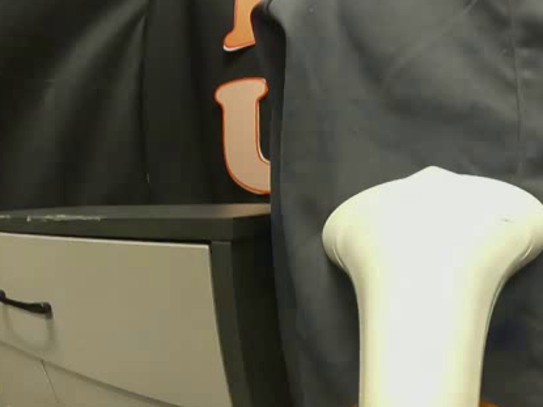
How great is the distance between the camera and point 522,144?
0.689 feet

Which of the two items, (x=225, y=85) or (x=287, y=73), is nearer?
(x=287, y=73)

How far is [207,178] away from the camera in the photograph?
114.6cm

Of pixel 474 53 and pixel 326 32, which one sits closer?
pixel 474 53

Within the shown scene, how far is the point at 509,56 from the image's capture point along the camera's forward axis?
0.217m

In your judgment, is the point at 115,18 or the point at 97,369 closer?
the point at 97,369

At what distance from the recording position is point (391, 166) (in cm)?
24.5

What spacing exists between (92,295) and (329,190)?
0.799ft

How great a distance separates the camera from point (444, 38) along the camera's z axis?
0.239 m

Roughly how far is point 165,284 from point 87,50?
0.963m

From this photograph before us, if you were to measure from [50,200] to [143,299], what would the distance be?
2.378 feet

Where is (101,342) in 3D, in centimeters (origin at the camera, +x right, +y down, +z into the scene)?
(-16.8, 13.8, 36.0)

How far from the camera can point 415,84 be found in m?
0.245

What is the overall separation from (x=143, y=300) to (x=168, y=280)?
1.47 inches

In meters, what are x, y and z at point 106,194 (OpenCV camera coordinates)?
(-0.433, -0.032, 1.057)

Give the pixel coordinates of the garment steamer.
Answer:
[425, 333]

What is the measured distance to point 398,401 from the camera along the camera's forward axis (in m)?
0.104

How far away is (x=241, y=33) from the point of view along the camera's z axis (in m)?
1.054
